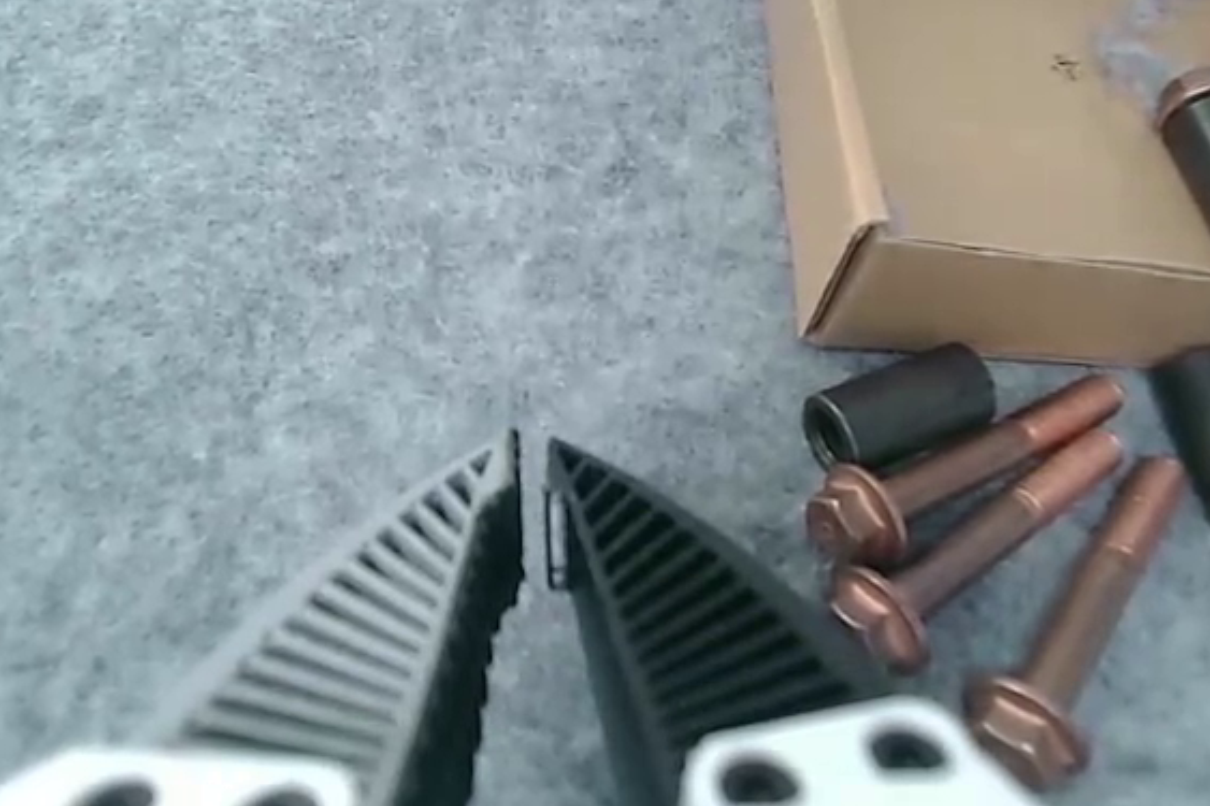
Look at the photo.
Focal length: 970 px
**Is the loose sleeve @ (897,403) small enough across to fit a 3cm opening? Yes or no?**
Yes

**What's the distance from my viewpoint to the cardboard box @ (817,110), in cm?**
Approximately 18cm

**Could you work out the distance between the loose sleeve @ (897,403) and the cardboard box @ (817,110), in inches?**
Approximately 2in

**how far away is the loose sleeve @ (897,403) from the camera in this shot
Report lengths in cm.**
Approximately 17cm

